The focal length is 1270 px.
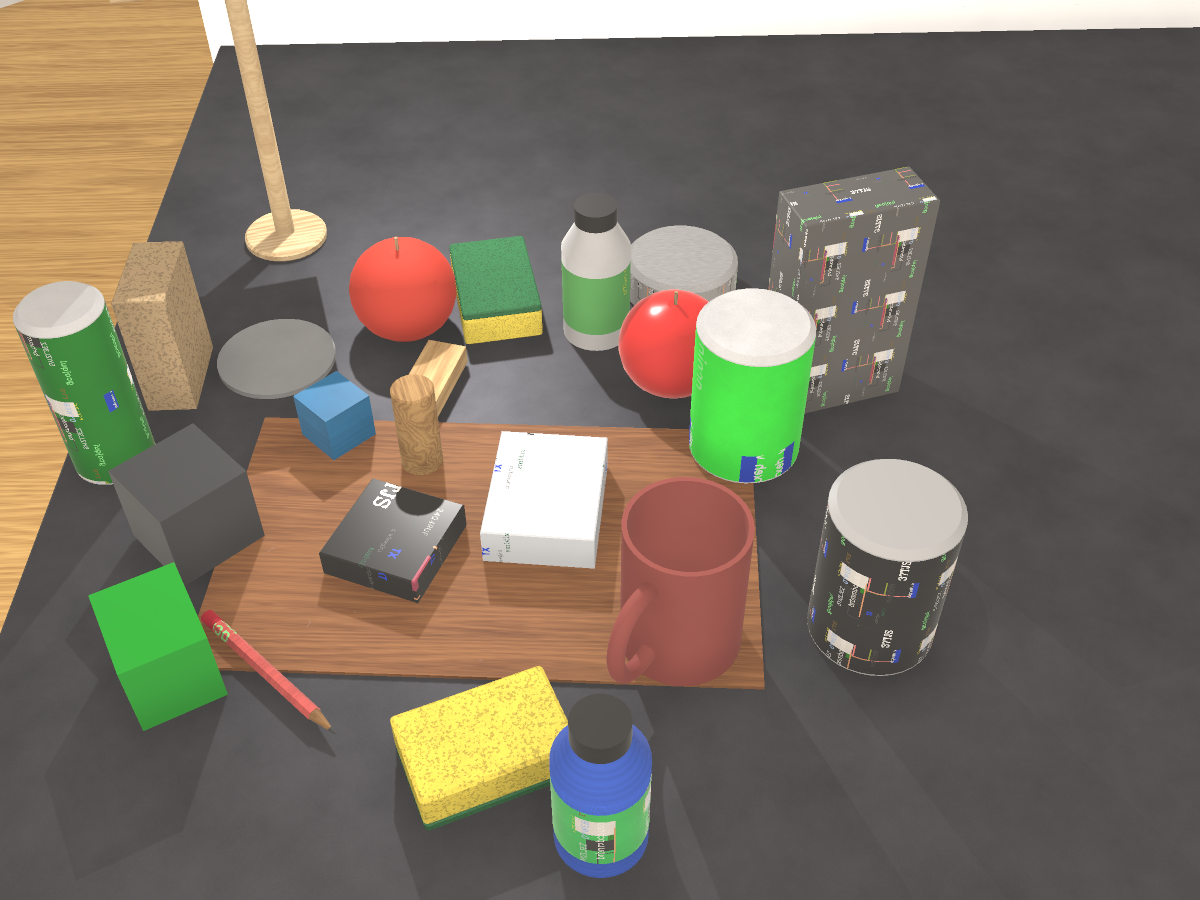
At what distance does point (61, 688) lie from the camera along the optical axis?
2.393ft

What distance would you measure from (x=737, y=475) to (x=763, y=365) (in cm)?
9.6

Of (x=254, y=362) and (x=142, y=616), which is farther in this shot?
(x=254, y=362)

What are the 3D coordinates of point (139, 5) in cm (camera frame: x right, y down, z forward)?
(-98.3, -94.9, 271.5)

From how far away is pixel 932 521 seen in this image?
67.0 centimetres

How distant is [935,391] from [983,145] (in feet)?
1.121

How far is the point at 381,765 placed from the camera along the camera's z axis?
693 millimetres

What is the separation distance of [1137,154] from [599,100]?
485mm

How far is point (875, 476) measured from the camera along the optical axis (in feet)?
2.275

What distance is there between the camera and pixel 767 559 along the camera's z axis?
2.610 ft

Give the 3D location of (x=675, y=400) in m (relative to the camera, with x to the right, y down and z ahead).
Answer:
(0.053, -0.035, 0.900)

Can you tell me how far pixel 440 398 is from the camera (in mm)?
883

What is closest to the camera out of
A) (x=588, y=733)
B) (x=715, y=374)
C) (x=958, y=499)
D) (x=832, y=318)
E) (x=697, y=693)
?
(x=588, y=733)

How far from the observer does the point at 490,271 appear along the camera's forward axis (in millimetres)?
958

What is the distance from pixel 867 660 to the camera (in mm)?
720

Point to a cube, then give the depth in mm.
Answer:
(188, 502), 748 mm

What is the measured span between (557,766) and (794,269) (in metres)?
0.360

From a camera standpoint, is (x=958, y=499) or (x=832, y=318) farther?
(x=832, y=318)
